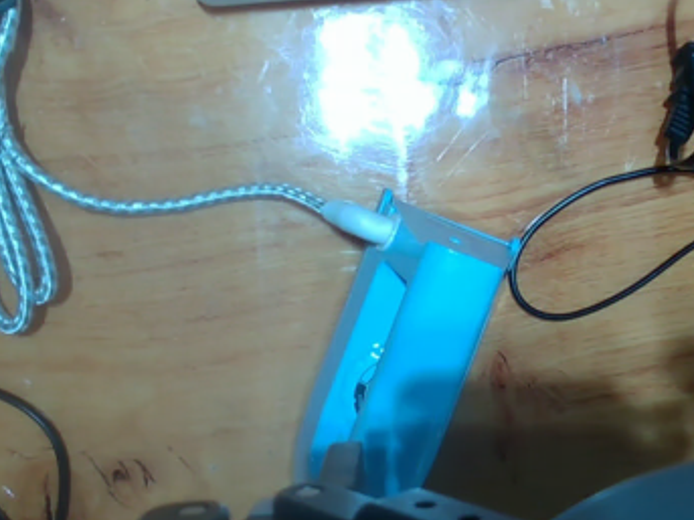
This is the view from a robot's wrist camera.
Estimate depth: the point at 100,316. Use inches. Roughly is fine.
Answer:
17 inches, roughly.
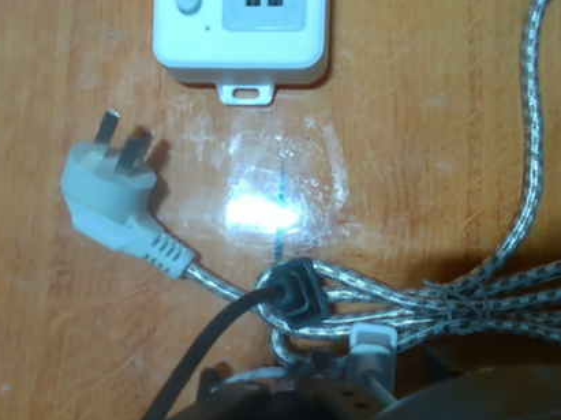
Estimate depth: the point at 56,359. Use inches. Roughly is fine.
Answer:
11 inches, roughly.
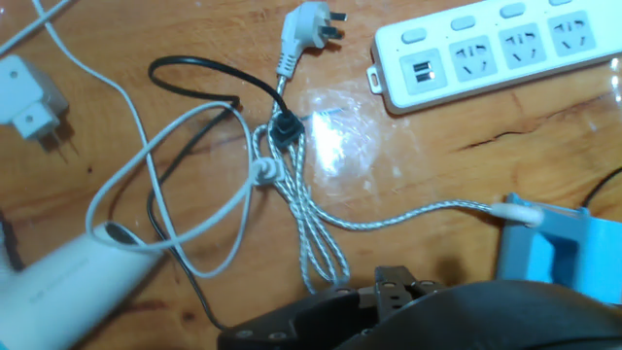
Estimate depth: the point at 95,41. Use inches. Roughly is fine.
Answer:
16 inches, roughly.
